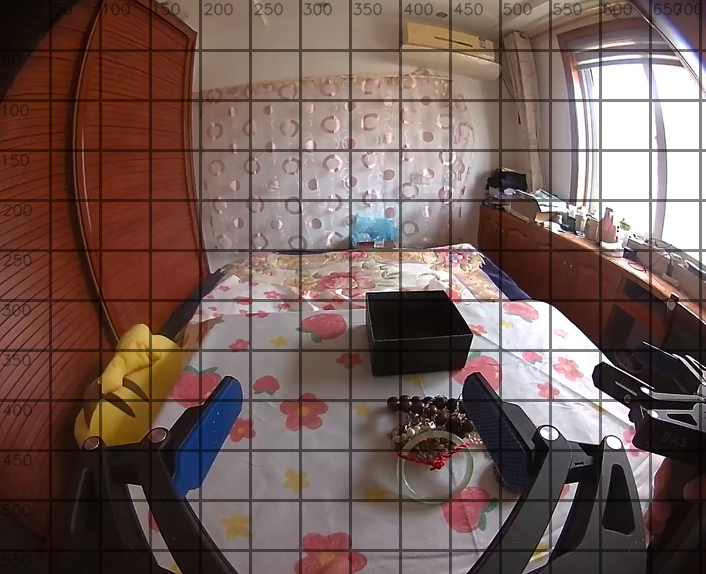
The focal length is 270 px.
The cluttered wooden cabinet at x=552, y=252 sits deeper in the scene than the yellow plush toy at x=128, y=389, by 0.95 m.
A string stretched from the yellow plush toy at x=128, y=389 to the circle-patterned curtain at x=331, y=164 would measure 1.99 m.
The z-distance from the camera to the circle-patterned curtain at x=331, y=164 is 1.92 m.
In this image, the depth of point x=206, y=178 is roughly 1.84 m.
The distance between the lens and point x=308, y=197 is 2.02 m.
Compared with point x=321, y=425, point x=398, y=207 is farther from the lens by 1.85 m.
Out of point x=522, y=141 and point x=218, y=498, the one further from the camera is point x=522, y=141.
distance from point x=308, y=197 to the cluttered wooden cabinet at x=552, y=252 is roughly 1.81 m
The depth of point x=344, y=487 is 0.20 m.
